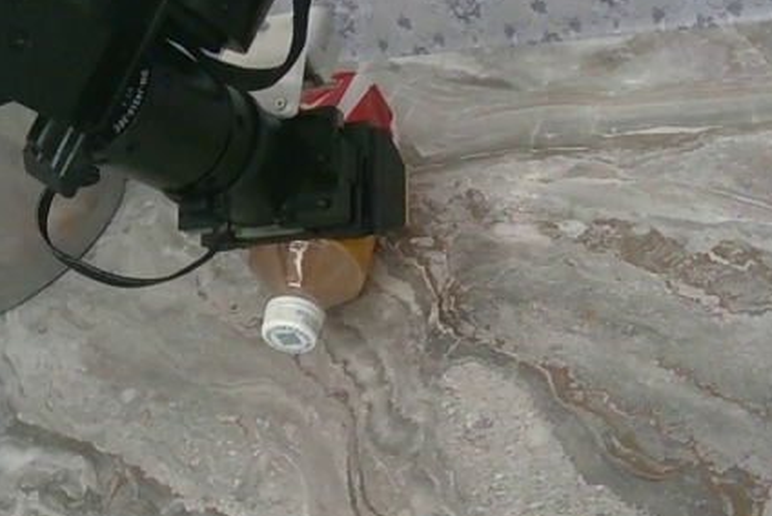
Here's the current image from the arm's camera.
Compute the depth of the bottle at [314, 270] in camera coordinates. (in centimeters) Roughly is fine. 39 centimeters
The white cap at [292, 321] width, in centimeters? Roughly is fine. 3 centimeters
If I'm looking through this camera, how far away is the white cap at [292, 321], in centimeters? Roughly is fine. 38 centimeters
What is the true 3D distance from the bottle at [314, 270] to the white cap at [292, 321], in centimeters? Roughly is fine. 3 centimeters
